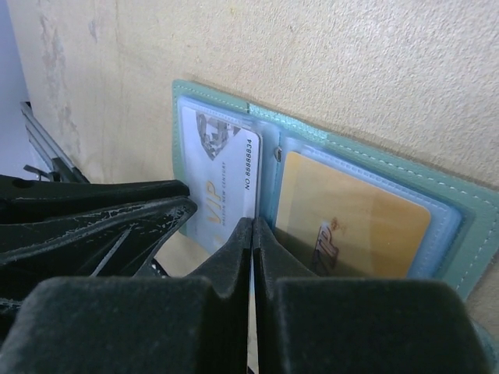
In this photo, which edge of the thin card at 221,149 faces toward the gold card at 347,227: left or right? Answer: right
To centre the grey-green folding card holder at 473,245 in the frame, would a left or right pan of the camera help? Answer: right
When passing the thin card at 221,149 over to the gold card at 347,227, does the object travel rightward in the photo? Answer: yes
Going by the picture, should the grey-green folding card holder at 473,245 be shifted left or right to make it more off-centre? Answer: right
